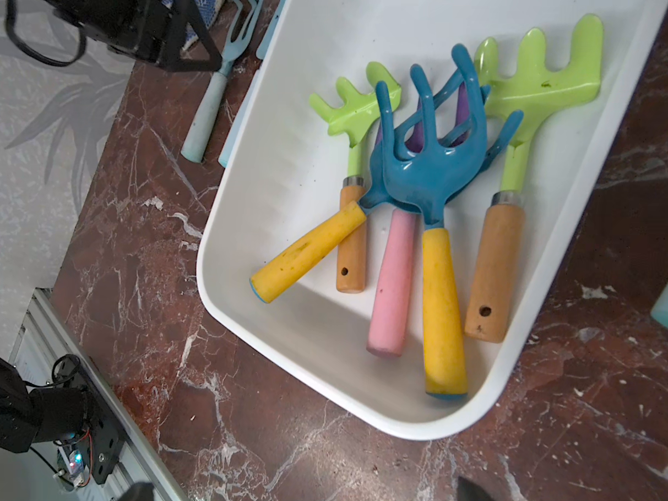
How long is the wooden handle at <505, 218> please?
8.0 cm or so.
